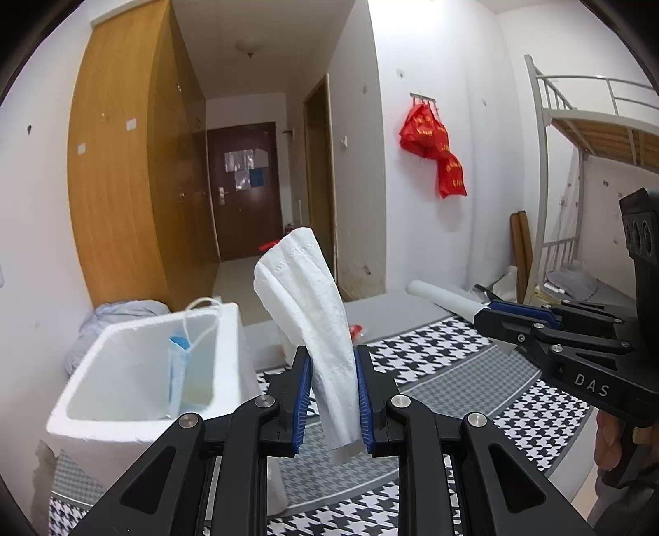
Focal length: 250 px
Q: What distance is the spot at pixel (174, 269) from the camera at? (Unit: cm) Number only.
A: 135.0
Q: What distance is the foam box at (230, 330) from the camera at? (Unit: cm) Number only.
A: 21.3
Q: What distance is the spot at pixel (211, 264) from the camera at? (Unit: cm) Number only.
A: 283.4
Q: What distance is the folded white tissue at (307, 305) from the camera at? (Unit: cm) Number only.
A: 12.6
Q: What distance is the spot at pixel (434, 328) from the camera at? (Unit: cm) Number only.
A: 47.3
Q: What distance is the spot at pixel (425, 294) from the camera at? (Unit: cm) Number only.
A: 60.8
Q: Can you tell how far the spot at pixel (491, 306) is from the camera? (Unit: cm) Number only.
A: 16.3
